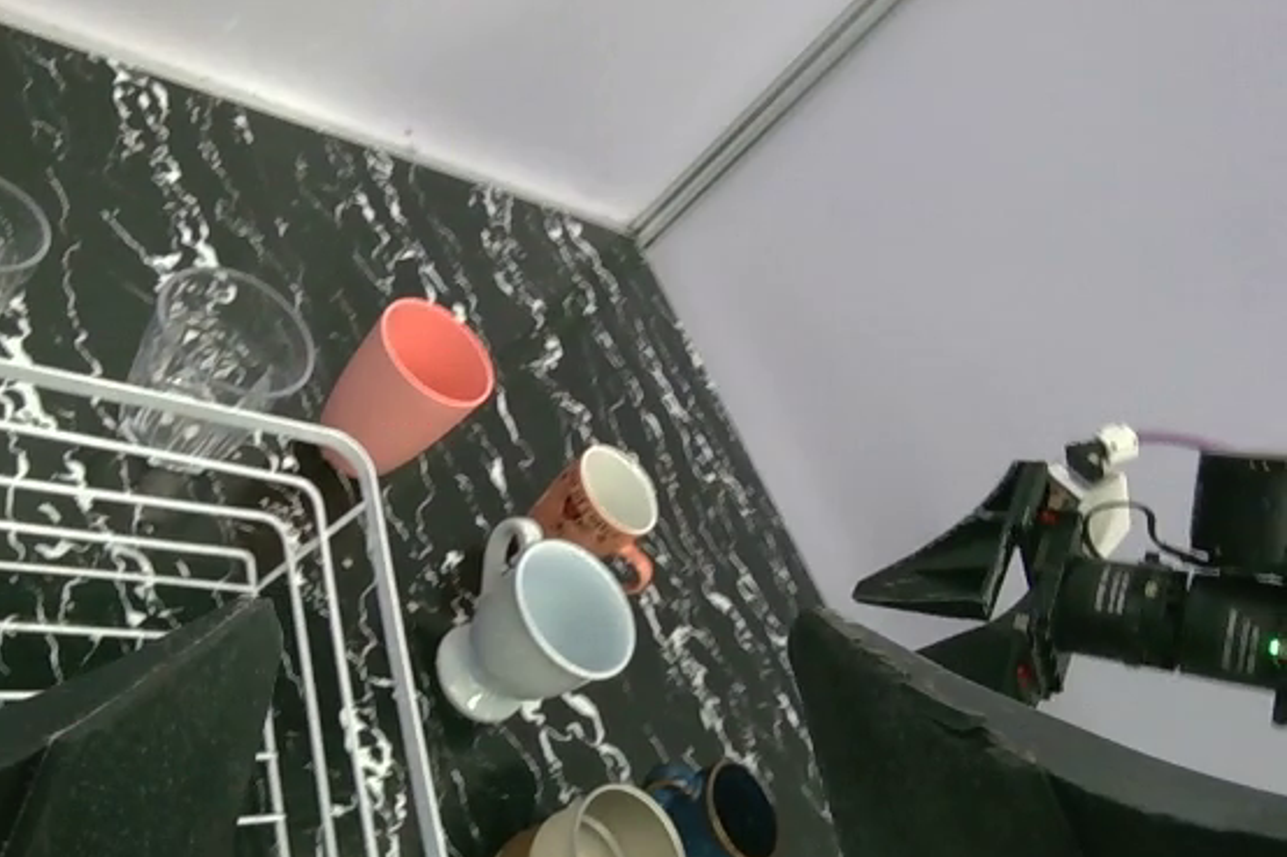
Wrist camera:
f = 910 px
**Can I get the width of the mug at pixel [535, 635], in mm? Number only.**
87

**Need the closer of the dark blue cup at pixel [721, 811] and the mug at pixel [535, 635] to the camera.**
mug

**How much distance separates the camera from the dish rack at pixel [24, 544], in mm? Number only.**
429

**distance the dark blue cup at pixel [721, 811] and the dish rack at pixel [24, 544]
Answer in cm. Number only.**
41.7

